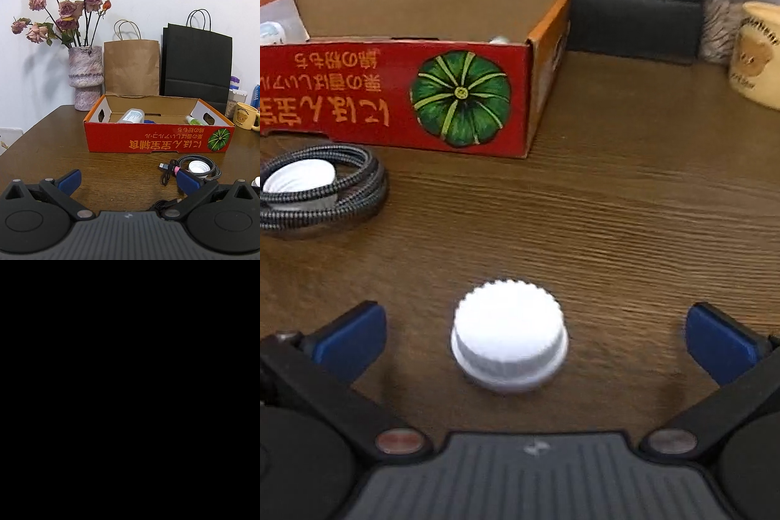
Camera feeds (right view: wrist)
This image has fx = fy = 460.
How about the white ridged bottle cap at x=508, y=334, does it exceed 0.03 m across?
=> yes
distance camera the white ridged bottle cap at x=508, y=334
(in metres) Tell me briefly.
=> The white ridged bottle cap at x=508, y=334 has a depth from the camera of 0.149 m.
Please tell me the depth of the brown wooden table at x=661, y=195 as seen from the camera. (in metres) Tell me briefly.
=> Along the camera's viewing axis, the brown wooden table at x=661, y=195 is 0.249 m out.
